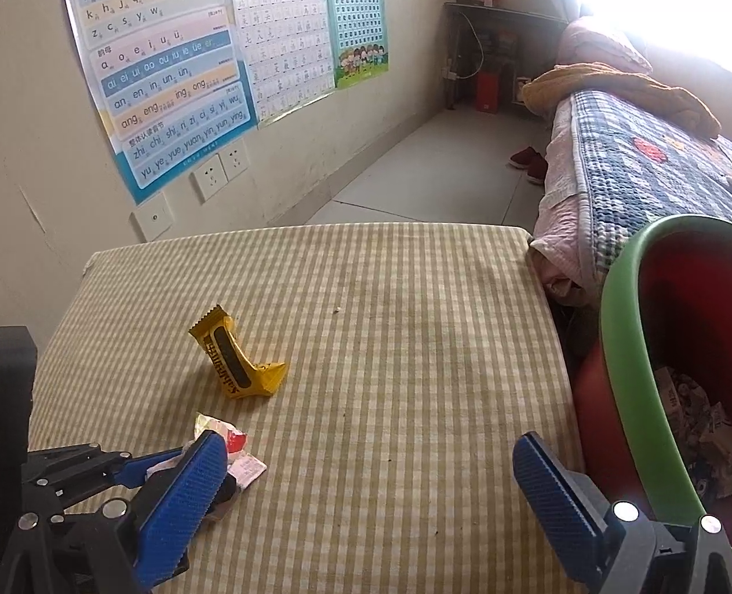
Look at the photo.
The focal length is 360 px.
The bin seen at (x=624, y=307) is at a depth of 14.0 cm.
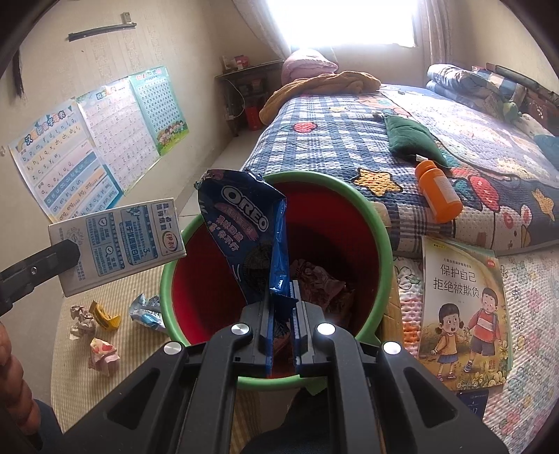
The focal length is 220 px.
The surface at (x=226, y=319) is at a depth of 29.4 cm.
